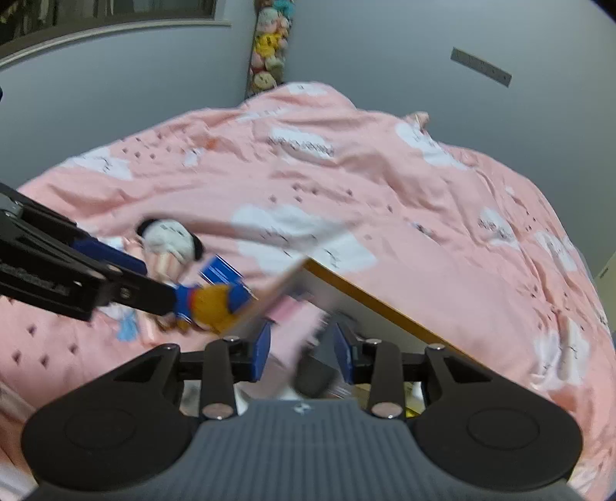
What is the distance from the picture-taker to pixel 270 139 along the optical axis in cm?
71.1

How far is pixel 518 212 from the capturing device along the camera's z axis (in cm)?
76.2

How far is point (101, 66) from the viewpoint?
38.34 inches

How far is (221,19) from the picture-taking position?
56.43 inches

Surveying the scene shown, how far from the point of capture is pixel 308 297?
340 mm

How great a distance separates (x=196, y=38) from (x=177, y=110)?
52.8 centimetres

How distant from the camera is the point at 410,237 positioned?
0.508 metres

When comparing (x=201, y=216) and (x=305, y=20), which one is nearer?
(x=201, y=216)

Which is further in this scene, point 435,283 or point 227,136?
point 227,136

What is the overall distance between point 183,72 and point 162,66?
0.183m

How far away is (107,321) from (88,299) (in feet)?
1.065

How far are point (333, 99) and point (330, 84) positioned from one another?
3.703 feet

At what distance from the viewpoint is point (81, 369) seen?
257mm

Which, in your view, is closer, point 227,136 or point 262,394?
point 262,394

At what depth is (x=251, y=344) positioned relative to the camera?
0.338ft

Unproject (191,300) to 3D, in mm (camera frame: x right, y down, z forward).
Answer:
(-145, 52, 354)

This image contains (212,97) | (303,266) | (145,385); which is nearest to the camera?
(145,385)

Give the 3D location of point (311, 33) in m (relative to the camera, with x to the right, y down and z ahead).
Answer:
(0.066, -1.708, 1.695)

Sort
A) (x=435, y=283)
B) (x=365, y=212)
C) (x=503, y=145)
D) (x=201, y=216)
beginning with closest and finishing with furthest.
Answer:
(x=435, y=283), (x=201, y=216), (x=365, y=212), (x=503, y=145)

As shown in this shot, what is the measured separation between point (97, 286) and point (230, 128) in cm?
75.8

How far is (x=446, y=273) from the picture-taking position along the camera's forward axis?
17.15 inches

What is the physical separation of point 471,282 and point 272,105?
0.865 m

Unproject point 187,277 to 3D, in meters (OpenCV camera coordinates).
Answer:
(-0.177, 0.027, 0.420)
